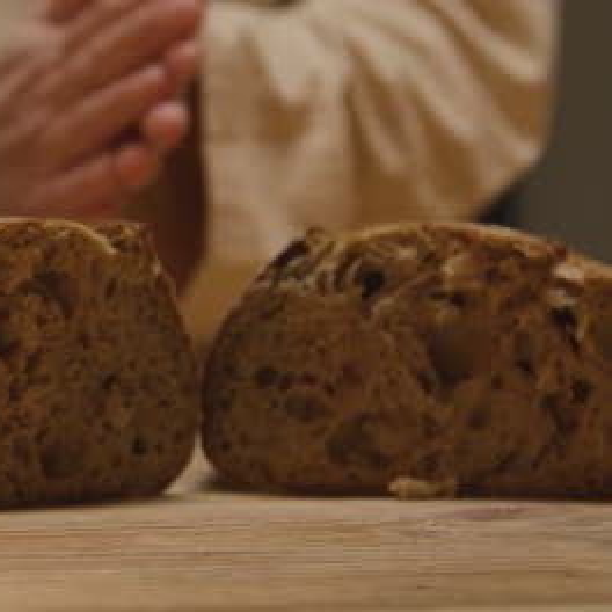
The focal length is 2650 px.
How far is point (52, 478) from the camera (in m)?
0.788
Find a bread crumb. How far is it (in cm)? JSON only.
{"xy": [423, 487], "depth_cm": 79.5}
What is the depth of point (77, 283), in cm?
79.2
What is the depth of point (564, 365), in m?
0.802
